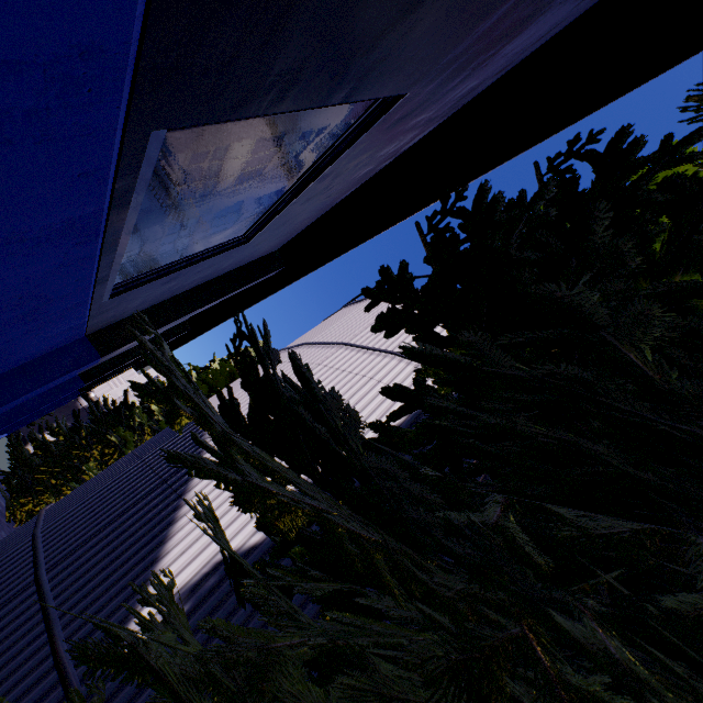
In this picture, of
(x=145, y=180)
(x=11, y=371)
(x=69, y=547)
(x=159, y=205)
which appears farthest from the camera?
(x=11, y=371)

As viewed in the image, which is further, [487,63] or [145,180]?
[487,63]

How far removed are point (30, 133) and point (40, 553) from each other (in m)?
6.15

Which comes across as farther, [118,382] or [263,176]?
[118,382]

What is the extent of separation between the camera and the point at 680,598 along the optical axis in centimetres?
155

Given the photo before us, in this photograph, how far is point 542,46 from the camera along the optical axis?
4.29 m

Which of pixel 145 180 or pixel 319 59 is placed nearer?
pixel 319 59

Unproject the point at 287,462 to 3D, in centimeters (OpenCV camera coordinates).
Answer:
(-43, 74, 234)

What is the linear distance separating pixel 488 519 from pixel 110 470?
789 cm

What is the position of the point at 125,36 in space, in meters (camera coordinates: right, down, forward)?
(-0.85, -1.18, 1.32)

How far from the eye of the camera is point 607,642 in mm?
934

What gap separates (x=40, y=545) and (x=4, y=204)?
5.81 metres

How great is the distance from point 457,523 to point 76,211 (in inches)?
114

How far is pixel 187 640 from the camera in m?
2.86

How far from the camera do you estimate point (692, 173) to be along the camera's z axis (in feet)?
18.2

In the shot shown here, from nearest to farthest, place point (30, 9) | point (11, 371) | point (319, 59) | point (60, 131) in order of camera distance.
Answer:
point (30, 9) < point (60, 131) < point (319, 59) < point (11, 371)

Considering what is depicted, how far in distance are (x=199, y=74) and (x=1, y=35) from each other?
788mm

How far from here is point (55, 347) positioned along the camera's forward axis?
21.1 feet

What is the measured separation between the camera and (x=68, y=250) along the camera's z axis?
9.28 ft

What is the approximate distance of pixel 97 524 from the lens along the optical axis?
527 cm

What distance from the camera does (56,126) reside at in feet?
5.10

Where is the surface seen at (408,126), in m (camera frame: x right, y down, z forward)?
(0.75, -2.98, 4.66)

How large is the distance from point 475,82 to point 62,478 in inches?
804
